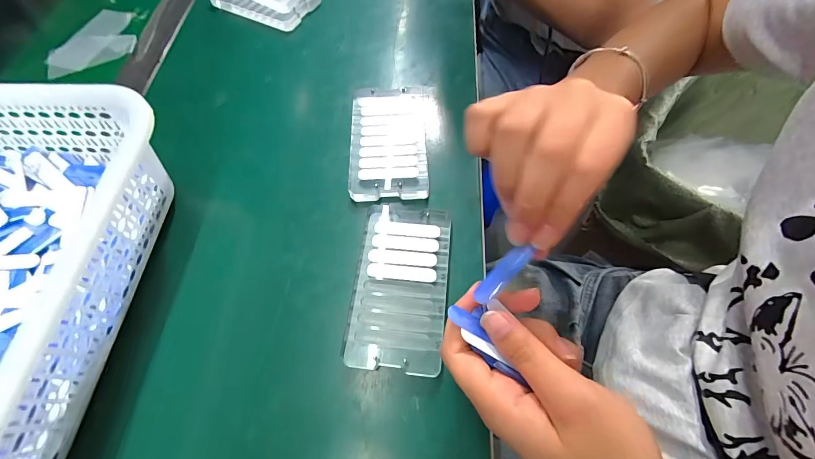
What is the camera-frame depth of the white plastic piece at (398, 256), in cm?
26.5
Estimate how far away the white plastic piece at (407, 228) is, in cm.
27.6
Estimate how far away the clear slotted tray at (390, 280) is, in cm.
26.3
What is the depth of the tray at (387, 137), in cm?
32.1
